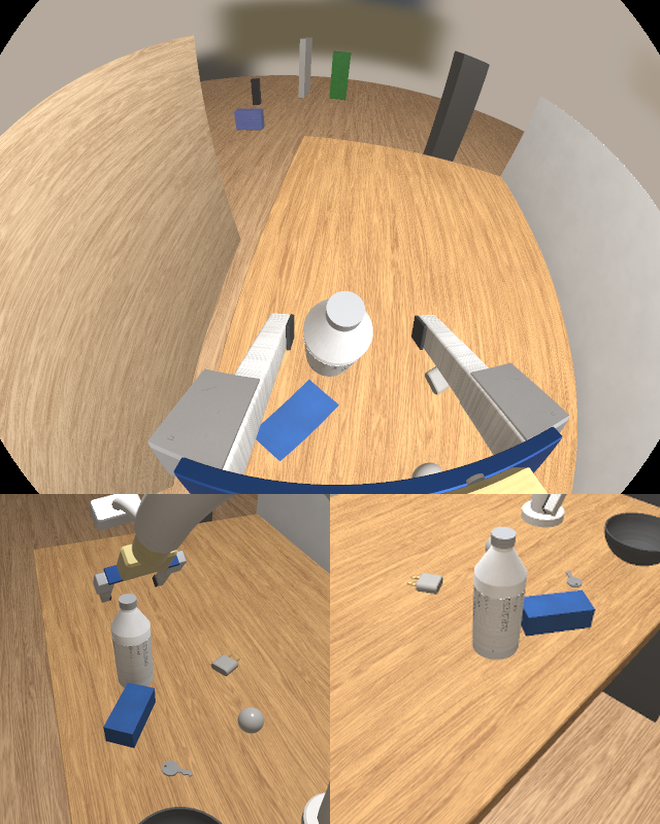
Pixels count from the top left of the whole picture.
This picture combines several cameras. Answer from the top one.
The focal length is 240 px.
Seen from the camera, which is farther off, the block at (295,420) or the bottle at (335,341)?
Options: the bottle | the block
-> the block
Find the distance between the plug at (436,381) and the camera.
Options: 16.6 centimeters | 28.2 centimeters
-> 28.2 centimeters
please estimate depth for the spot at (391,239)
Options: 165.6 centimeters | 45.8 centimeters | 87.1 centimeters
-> 45.8 centimeters
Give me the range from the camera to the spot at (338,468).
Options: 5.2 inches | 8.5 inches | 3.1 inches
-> 8.5 inches
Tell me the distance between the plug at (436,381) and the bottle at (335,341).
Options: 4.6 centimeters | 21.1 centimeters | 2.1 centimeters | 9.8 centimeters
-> 21.1 centimeters
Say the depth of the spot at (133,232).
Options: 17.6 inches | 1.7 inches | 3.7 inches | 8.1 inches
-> 17.6 inches
